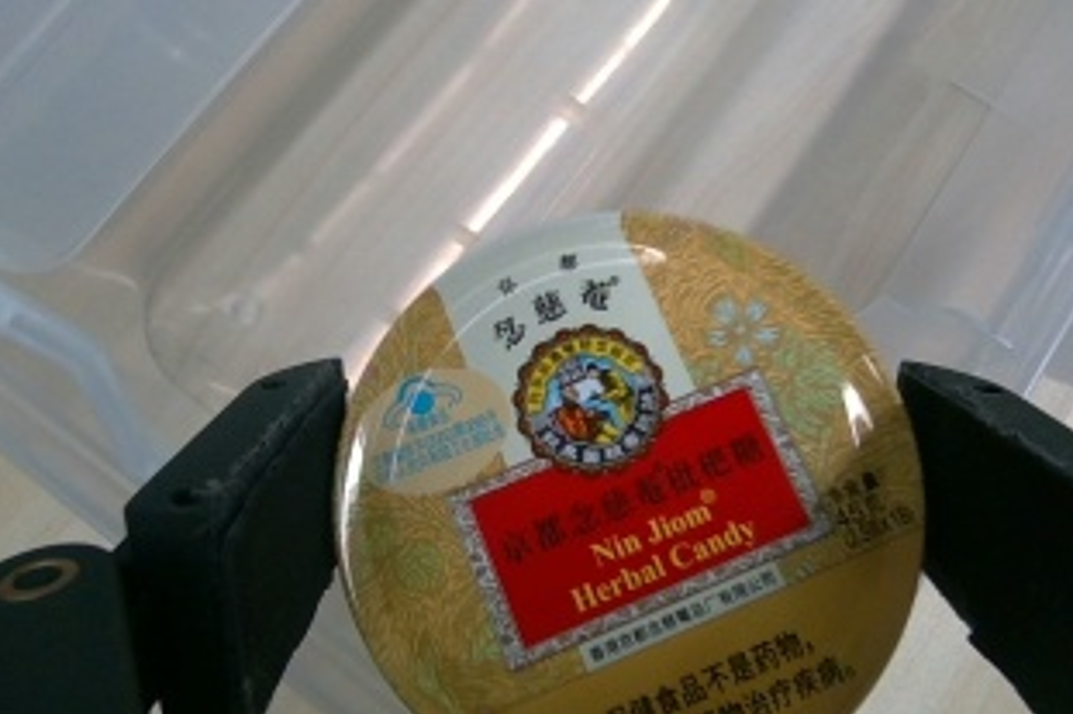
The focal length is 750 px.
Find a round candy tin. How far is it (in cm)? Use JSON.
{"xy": [629, 501], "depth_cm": 8.1}
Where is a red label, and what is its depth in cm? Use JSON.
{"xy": [598, 539], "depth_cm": 8.0}
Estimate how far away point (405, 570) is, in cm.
7.9
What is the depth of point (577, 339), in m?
0.084
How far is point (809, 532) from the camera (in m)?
0.081
